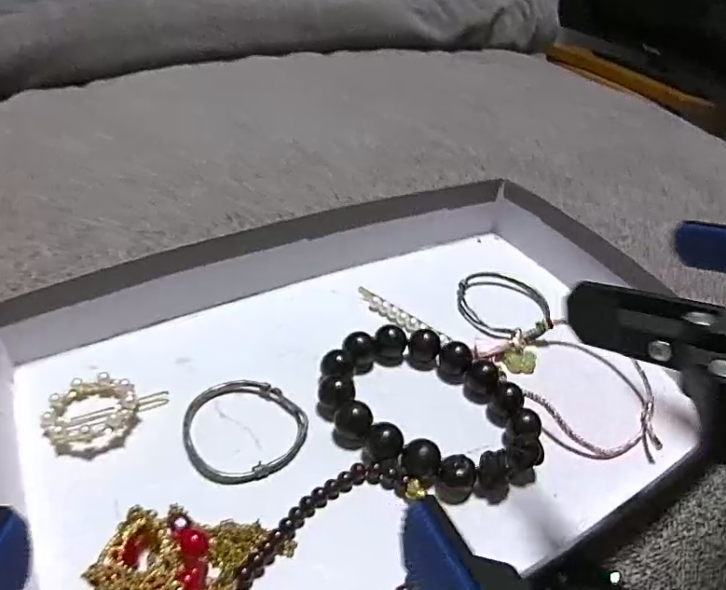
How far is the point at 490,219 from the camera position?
34.6 cm

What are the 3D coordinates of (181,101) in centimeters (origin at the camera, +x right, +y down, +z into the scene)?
(-18.2, -21.0, 56.6)

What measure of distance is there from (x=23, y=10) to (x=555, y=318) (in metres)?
0.765

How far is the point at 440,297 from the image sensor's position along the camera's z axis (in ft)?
0.960

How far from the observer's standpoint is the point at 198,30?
2.312 ft

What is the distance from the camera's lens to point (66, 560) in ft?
0.498

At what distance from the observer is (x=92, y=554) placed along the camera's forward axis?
156mm

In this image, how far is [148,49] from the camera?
0.676 m

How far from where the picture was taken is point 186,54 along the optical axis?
0.704 meters

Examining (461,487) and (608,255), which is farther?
(608,255)

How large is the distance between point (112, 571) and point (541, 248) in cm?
27.6

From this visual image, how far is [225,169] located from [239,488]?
0.948ft

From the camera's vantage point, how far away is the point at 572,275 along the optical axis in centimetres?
30.8

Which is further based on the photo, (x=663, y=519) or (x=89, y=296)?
(x=89, y=296)

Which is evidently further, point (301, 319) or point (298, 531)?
point (301, 319)

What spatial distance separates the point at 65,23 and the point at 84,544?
0.702m

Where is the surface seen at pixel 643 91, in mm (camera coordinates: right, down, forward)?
(734, -515, 1272)
